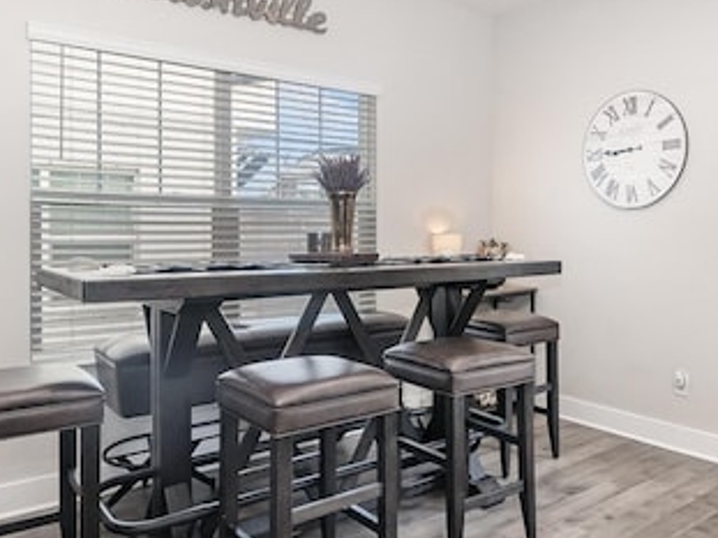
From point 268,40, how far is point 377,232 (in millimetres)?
1254

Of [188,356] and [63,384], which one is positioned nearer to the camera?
[63,384]

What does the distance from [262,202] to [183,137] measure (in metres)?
0.52

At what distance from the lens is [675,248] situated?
11.5 ft

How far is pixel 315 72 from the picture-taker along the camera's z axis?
3.79m

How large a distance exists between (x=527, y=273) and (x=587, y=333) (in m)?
1.57

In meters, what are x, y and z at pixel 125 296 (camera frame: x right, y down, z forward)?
(-0.58, 0.06, 1.80)

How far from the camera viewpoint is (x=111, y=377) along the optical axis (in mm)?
2938

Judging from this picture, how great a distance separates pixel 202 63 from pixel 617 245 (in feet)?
8.26

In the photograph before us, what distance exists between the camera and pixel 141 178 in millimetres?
3323

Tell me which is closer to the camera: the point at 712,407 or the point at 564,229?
the point at 712,407

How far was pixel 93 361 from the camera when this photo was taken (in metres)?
3.23

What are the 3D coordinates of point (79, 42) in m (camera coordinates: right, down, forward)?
(-1.21, -1.01, 3.11)

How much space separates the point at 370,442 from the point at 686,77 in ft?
8.32

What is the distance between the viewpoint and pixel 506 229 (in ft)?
15.0

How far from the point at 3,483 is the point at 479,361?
6.96 feet

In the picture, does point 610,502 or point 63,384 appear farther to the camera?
point 610,502

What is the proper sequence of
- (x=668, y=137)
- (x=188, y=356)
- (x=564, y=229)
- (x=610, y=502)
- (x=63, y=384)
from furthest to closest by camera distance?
(x=564, y=229) > (x=668, y=137) > (x=610, y=502) > (x=188, y=356) > (x=63, y=384)

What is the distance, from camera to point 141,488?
323cm

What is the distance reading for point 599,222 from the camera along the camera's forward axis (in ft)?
12.9

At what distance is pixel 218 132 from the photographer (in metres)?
3.52

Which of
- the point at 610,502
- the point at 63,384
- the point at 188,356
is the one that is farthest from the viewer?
the point at 610,502

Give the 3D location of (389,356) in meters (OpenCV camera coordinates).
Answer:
(0.13, 0.33, 2.56)
